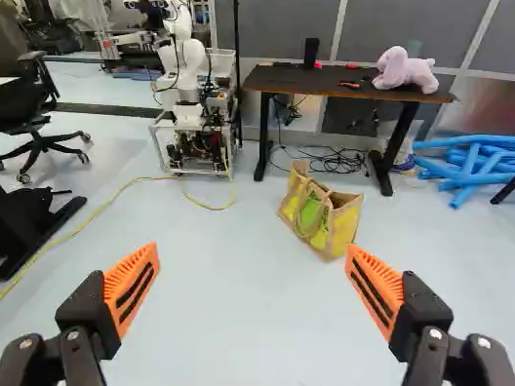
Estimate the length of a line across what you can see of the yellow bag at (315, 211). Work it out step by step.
Actual size: about 42.8 cm
Edge pixels: (286, 195), (355, 233)
Apparent size = sqrt((355 - 286)^2 + (233 - 195)^2) = 79 px
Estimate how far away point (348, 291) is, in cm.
106.1
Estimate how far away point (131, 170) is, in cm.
180.3
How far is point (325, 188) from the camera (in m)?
1.175
